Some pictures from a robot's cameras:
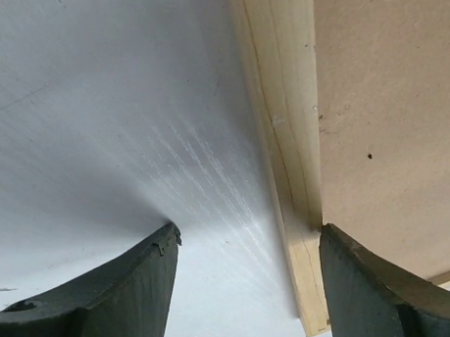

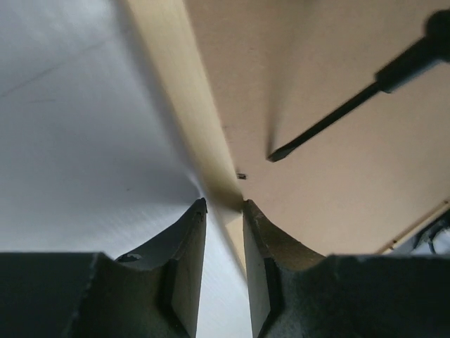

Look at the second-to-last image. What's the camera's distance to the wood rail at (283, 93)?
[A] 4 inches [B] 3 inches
A
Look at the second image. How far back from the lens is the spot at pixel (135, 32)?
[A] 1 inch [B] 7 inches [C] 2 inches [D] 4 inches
D
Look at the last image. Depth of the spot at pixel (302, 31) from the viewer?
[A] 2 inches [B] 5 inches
B
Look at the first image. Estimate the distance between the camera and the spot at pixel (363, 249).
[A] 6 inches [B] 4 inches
B
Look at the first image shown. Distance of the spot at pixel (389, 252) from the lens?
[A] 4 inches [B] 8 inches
B
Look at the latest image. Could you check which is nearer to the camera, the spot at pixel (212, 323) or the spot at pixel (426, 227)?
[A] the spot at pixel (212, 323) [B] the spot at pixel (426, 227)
A
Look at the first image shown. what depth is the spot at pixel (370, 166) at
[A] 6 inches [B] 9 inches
A
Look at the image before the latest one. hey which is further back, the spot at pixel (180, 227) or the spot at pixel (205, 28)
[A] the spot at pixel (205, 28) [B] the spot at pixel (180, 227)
B
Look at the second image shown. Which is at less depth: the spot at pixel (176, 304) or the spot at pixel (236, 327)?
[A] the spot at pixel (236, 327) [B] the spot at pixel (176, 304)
B
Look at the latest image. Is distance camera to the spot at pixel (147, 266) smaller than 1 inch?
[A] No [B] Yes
A
